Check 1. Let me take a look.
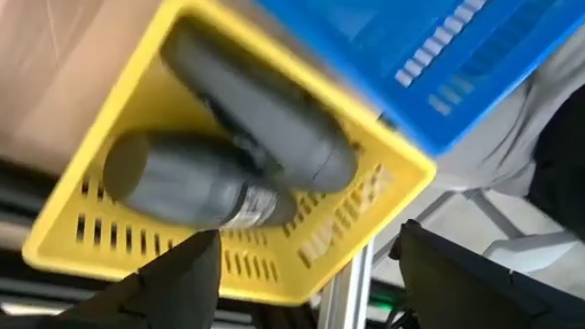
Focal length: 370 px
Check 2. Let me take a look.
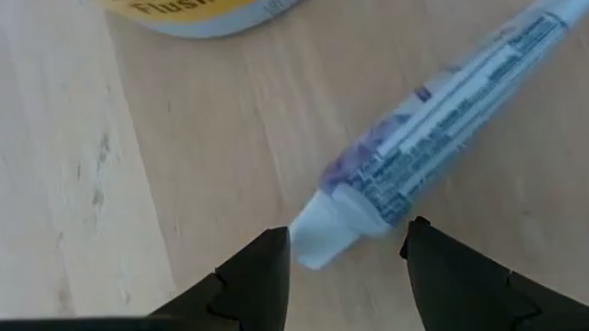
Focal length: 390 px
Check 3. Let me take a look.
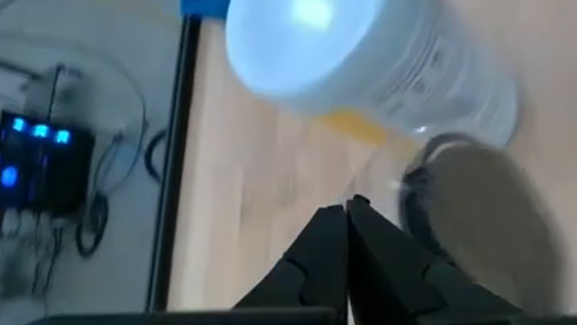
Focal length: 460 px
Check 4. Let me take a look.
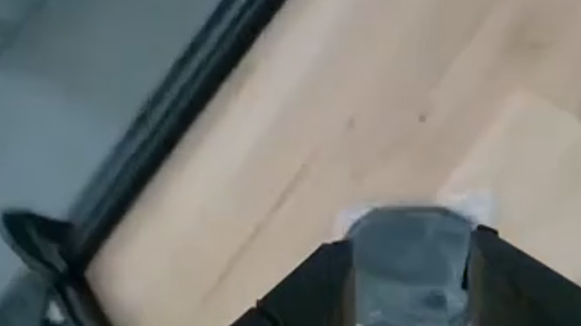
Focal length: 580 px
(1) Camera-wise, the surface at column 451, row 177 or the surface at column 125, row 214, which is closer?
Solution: The surface at column 451, row 177, it seems.
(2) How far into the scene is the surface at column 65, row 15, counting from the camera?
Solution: 93.8 inches from the camera.
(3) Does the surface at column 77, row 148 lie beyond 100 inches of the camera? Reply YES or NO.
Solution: NO
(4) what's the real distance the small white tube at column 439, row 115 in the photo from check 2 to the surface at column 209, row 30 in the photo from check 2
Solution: Close to 2.8 inches.
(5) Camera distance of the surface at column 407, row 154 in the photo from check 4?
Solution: It's about 14.2 inches away.
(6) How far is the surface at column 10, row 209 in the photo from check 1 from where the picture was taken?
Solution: 6.3 inches from the camera.
